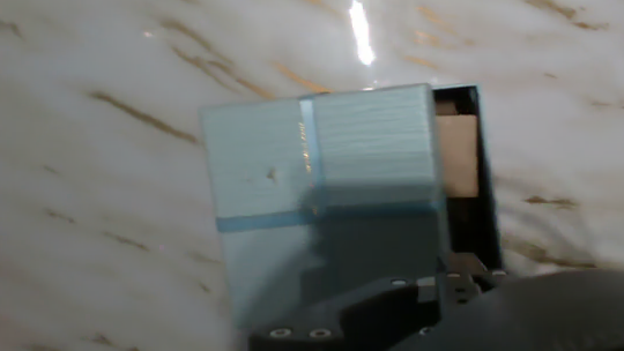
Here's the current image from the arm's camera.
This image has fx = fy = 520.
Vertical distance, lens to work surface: 41 cm
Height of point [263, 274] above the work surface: 7 cm
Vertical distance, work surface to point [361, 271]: 9 cm
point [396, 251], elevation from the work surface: 10 cm
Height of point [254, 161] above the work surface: 8 cm
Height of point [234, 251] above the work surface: 7 cm
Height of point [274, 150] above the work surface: 8 cm
